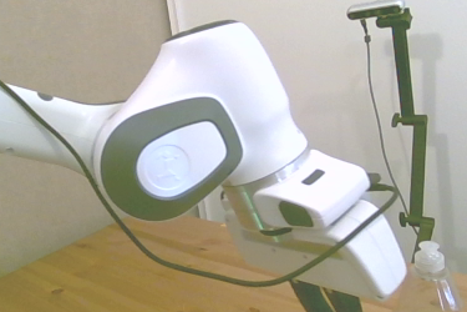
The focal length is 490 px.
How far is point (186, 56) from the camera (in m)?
0.378
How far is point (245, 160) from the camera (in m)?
0.399
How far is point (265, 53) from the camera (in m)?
0.405
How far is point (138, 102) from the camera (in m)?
0.372
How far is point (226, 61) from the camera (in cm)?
38.0
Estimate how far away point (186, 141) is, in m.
0.359
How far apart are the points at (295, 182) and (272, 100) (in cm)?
7.0
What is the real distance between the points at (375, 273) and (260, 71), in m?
0.179
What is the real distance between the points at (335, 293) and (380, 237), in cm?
9.1
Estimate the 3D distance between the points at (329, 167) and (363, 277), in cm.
9.1
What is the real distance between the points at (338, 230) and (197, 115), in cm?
13.8
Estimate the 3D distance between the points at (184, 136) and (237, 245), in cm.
21.3
